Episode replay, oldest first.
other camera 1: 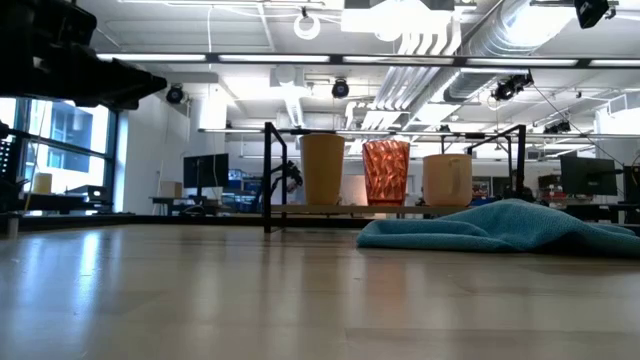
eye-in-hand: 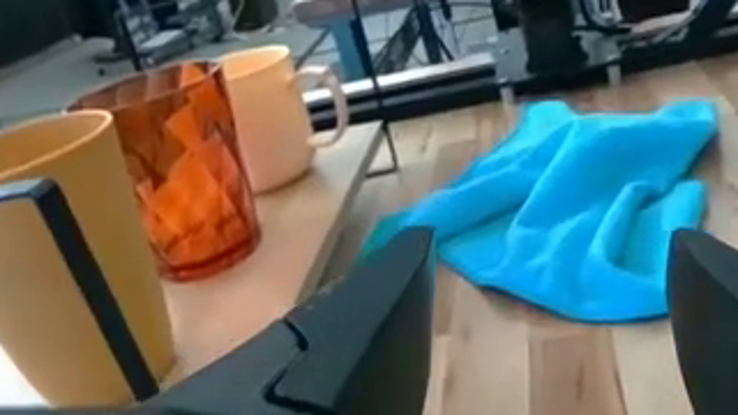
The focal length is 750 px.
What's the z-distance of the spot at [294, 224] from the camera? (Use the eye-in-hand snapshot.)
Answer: Depth: 20.0 inches.
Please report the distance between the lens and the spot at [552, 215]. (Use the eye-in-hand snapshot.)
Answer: 18.4 inches.
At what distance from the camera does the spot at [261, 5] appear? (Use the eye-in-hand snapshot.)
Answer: 193.1 inches from the camera.
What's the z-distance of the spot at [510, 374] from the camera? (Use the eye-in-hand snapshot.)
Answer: Roughly 14.8 inches.
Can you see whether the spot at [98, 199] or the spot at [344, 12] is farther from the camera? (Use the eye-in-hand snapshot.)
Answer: That would be the spot at [344, 12].
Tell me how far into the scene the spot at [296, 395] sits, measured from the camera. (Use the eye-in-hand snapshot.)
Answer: It's roughly 2.6 inches from the lens.
